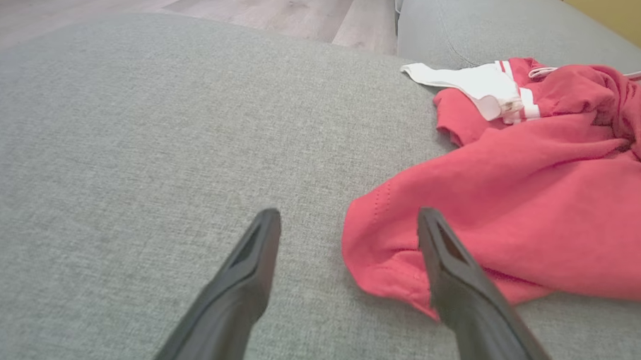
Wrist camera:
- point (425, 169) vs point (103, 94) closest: point (425, 169)
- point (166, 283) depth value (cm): 13.6
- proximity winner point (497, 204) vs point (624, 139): point (497, 204)
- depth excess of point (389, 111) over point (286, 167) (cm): 5.9
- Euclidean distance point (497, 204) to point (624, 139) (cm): 11.6
